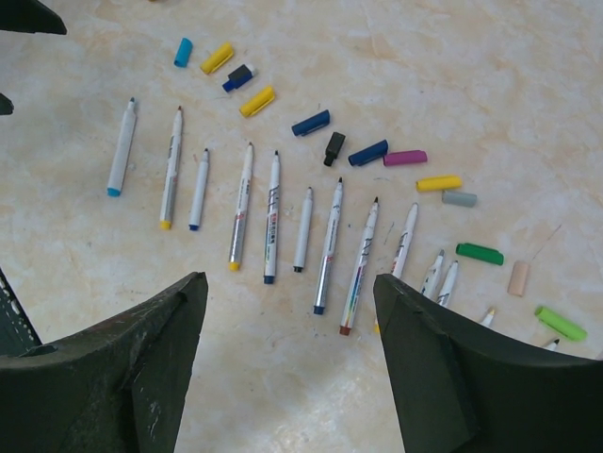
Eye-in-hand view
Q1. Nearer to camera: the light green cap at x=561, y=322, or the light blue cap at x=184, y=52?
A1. light green cap

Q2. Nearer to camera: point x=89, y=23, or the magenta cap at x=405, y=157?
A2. magenta cap at x=405, y=157

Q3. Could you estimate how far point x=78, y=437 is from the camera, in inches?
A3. 2.5

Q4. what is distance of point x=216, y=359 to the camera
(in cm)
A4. 34.2

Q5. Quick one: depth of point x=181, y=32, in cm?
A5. 41.9

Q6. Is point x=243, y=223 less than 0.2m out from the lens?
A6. no

